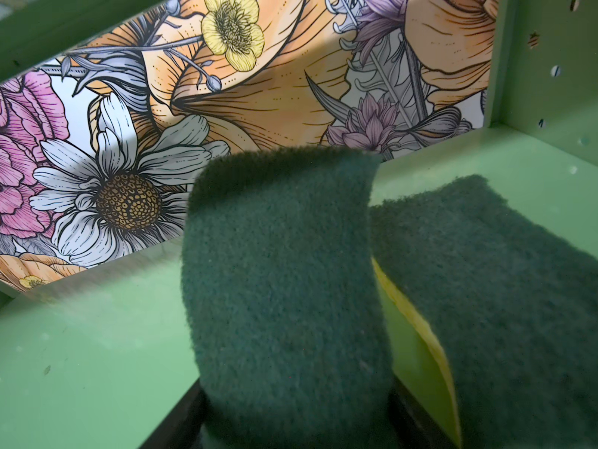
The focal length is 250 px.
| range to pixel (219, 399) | 6.7 cm |
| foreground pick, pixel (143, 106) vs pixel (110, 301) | pixel (110, 301) |
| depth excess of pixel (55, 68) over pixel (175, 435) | 20.2 cm |
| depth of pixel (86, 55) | 25.7 cm |
